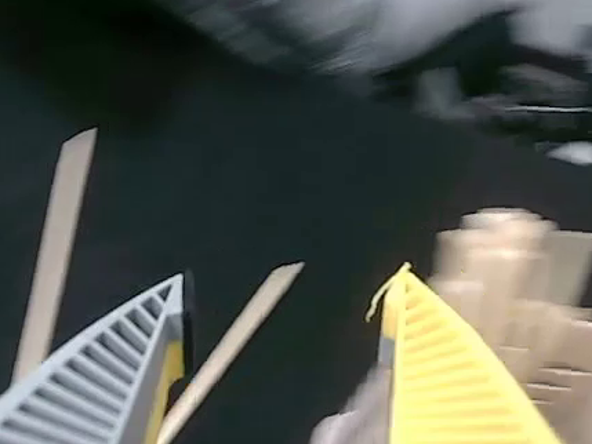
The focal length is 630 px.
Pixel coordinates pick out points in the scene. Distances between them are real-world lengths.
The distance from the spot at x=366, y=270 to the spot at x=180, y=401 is 0.14 m.
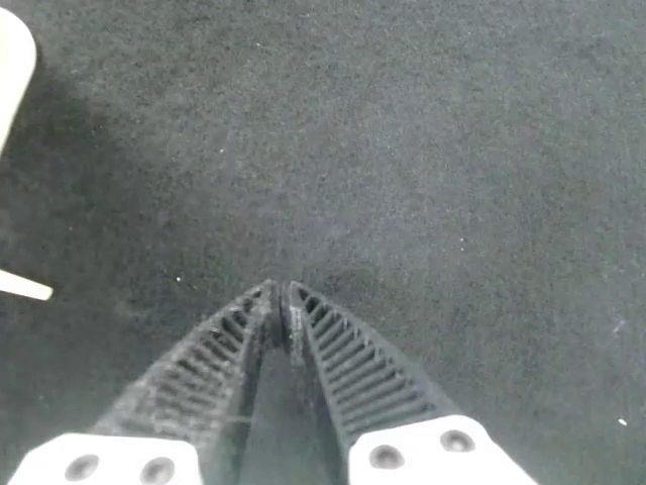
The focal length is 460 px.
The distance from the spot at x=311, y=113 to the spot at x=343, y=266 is 0.06 m.
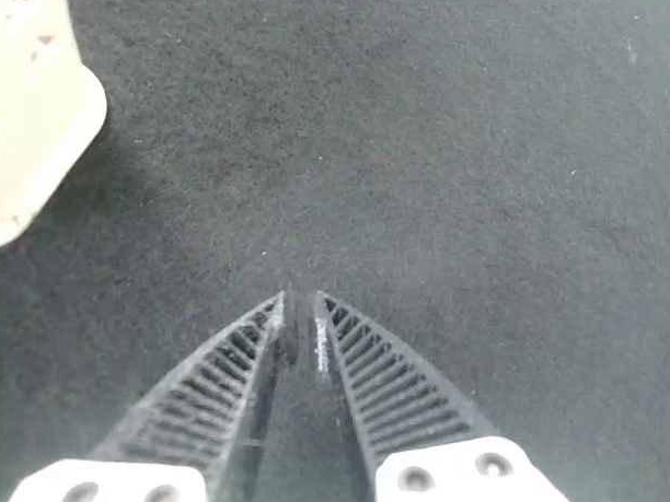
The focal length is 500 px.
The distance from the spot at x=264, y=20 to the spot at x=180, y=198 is 0.08 m.
